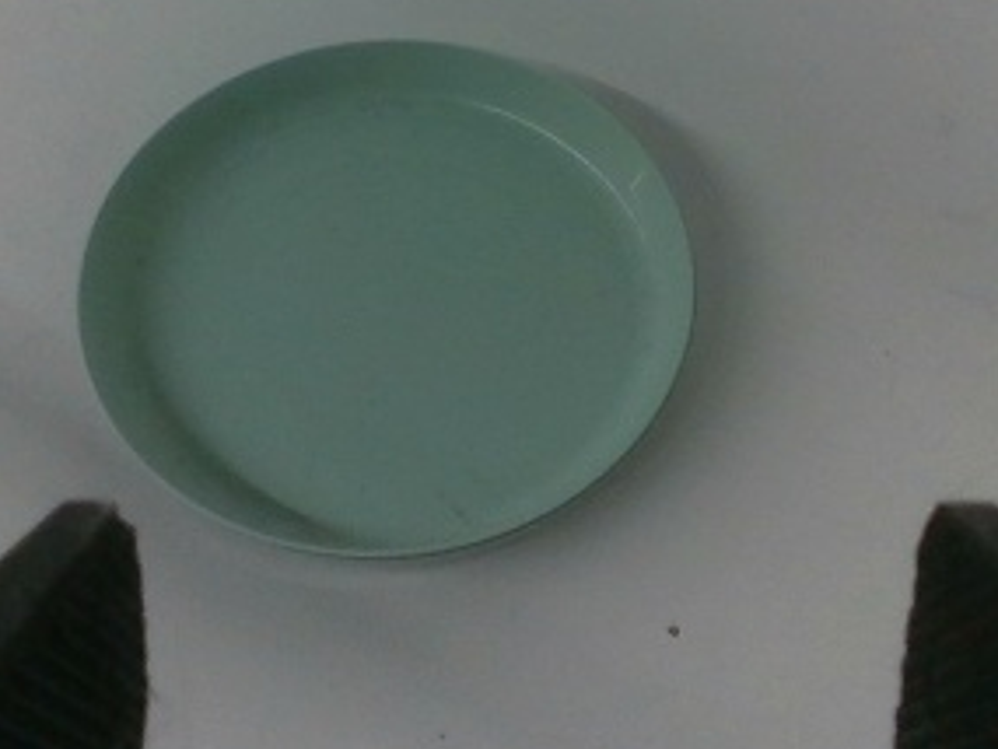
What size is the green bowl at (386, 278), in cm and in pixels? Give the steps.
True span: about 18.5 cm
Opposite edges: (82, 299), (691, 299)
Span in the image = 691 - 82 = 609 px
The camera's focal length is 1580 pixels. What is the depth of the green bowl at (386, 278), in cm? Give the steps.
Distance from the camera = focal length * true span / span in the image = 1580 * 18.5 / 609 = 48.0 cm
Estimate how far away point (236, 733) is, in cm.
41.6
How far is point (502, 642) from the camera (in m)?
0.426
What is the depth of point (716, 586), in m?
0.432
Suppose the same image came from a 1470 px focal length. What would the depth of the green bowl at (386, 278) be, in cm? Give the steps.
Distance from the camera = focal length * true span / span in the image = 1470 * 18.5 / 609 = 44.7 cm
